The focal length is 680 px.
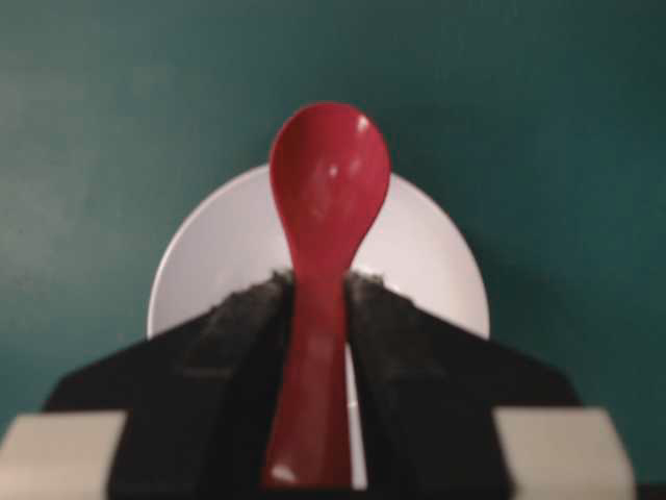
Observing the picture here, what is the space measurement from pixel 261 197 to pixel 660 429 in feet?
0.786

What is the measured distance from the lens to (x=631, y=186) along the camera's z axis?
1.217 ft

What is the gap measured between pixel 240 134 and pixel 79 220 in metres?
0.105

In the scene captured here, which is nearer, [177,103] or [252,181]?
[252,181]

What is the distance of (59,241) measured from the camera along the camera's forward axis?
38.8 centimetres

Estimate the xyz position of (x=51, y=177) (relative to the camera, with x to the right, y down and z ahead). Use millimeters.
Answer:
(-161, -48, 393)

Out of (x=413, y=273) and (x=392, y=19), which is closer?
(x=413, y=273)

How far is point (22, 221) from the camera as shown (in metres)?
0.391

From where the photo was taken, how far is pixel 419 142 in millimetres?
382

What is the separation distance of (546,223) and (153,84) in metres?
0.239

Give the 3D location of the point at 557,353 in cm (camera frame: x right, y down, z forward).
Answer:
(12.2, 5.0, 36.2)

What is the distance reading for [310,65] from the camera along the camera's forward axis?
39.2 cm

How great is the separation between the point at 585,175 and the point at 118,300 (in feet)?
0.885

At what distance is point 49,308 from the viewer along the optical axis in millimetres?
383

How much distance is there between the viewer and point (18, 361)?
38.1 centimetres

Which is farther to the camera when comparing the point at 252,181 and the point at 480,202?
the point at 480,202

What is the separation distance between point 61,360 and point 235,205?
14.5 centimetres

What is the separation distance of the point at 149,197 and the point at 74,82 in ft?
0.277

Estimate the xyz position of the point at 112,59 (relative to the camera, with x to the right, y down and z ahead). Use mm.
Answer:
(-128, -118, 400)

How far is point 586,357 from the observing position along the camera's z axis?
361 mm

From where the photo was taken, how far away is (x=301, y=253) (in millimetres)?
174
